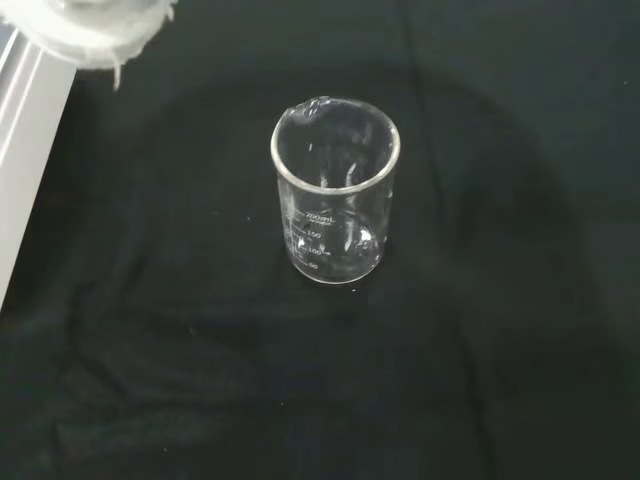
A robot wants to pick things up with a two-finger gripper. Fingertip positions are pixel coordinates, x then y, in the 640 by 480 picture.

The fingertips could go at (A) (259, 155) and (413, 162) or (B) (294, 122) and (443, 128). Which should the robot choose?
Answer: A

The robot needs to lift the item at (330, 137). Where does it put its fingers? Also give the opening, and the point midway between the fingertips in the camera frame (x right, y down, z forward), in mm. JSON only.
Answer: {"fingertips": [[256, 175], [414, 179]], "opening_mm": 89, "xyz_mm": [7, -36, 343]}

